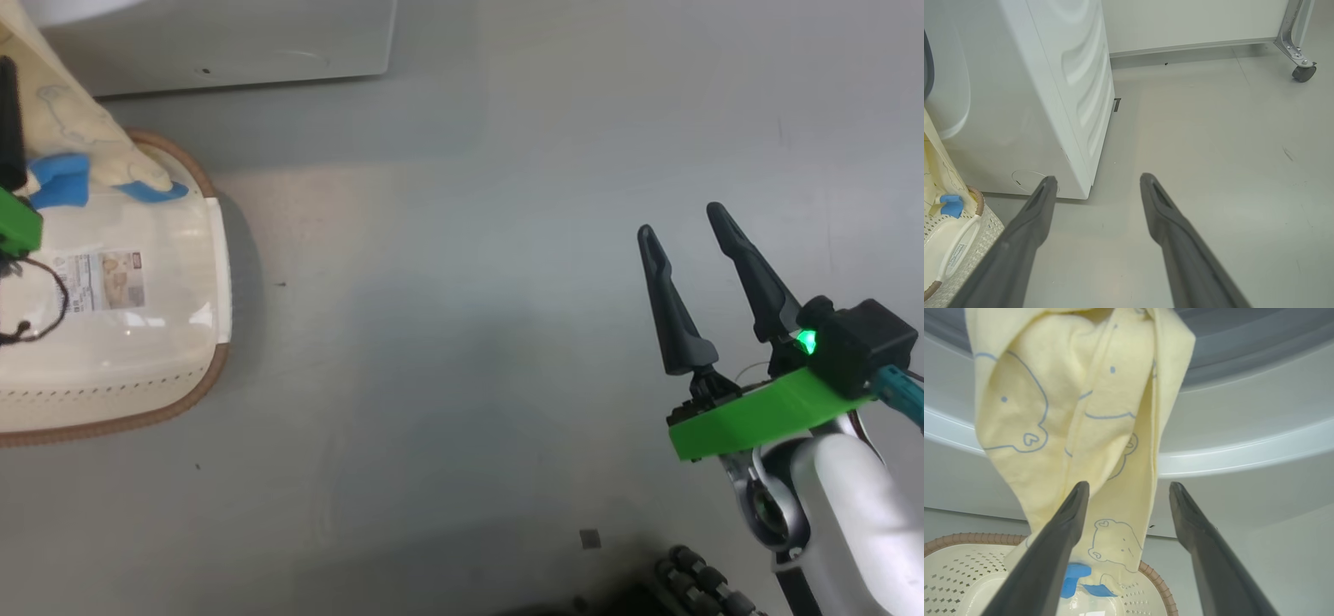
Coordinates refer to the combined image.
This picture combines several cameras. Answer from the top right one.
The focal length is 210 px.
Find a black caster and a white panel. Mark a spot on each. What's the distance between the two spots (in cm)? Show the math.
Black caster: pixel (1303, 74), depth ≈ 65.6 cm
White panel: pixel (1188, 22), depth ≈ 75.6 cm
Offset in the image plane ≈ 40.7 cm
Depth offset = 75.6 - 65.6 = 10.0 cm
Total distance = √(offset in the image plane² + depth offset²) = √(40.7² + 10.0²) = 41.9 cm
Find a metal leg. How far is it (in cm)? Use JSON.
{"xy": [1294, 54], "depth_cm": 68.5}
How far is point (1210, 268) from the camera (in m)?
0.062
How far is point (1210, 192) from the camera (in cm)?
48.5
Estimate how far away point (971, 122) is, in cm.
35.3
